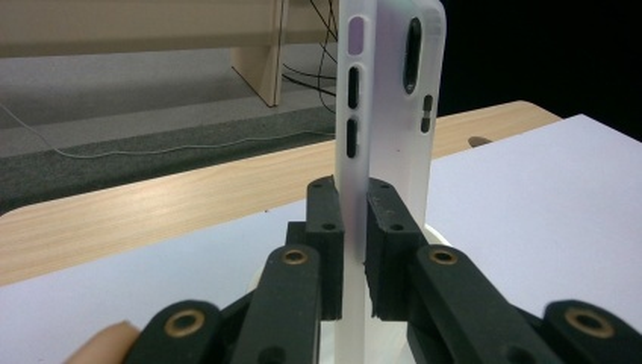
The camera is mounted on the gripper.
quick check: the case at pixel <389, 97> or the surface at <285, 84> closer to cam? case at pixel <389, 97>
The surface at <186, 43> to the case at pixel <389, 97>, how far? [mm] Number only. 1332
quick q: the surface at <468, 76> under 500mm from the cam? no
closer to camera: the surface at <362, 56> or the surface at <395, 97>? surface at <362, 56>
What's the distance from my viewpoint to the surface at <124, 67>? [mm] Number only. 1753
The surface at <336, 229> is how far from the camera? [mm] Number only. 79
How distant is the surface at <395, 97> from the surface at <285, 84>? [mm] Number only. 1875
